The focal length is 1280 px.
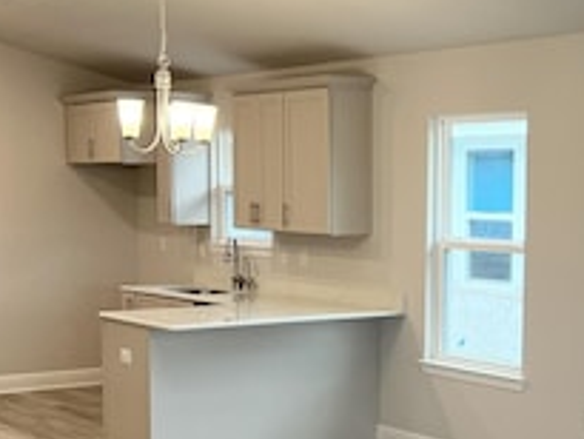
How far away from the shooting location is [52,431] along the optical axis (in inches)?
321

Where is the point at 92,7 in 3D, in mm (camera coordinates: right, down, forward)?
(-1201, -1280, 8033)

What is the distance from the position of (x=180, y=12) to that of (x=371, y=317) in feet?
6.84

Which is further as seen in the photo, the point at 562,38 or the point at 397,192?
the point at 397,192

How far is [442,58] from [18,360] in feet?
14.8

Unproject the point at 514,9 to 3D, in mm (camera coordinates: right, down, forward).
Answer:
(1048, -982, 6047)

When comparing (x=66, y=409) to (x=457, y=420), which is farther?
(x=66, y=409)

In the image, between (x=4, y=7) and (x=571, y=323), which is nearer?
(x=571, y=323)

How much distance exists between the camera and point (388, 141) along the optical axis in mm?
7419

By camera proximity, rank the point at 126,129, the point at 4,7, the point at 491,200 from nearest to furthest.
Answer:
the point at 126,129
the point at 491,200
the point at 4,7

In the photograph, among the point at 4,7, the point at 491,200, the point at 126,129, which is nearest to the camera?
the point at 126,129

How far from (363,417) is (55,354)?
3.37 m

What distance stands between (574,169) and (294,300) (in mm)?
2584

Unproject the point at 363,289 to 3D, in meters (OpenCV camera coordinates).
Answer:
(0.43, 0.42, 7.68)

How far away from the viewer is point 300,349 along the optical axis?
727 centimetres

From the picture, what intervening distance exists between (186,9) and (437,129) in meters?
1.61

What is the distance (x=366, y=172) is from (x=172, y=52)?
1878 mm

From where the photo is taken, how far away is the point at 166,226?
10024 mm

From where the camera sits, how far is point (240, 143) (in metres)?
8.23

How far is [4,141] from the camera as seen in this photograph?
9.79 metres

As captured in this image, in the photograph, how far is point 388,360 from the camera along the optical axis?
748 cm

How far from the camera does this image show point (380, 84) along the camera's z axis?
7.48 meters

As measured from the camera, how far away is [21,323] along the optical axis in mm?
9886
